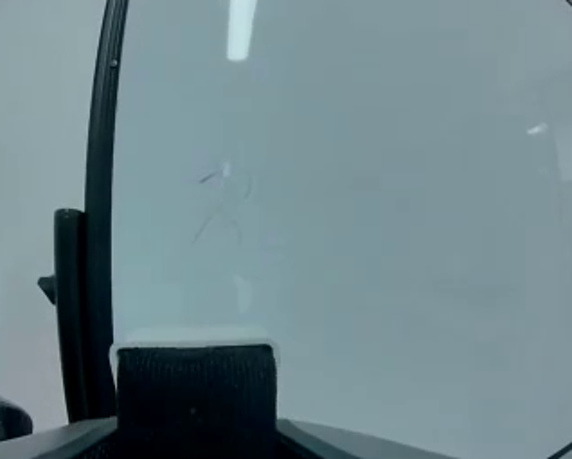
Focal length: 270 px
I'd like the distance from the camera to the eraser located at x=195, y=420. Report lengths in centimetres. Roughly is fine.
Around 7cm
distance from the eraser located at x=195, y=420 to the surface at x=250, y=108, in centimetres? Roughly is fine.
Around 19cm
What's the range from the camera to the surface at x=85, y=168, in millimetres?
Around 161mm
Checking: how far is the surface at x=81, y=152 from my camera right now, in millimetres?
Around 166mm
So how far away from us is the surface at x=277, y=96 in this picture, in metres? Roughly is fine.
Around 0.20m
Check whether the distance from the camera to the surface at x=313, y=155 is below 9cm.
No
